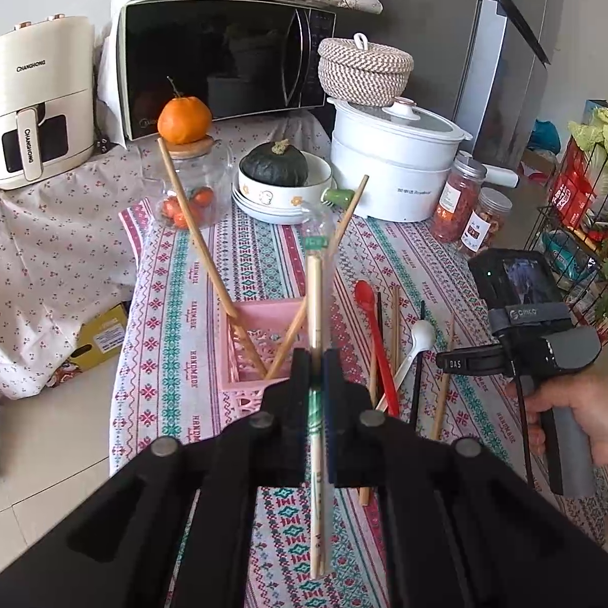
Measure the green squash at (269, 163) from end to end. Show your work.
Real span ≈ 10.3 cm
Edges: (239, 163), (307, 163)
Apparent span = 307 - 239 = 68 px
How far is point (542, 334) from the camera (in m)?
0.178
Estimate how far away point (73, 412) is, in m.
0.467
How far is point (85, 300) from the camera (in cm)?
49.5
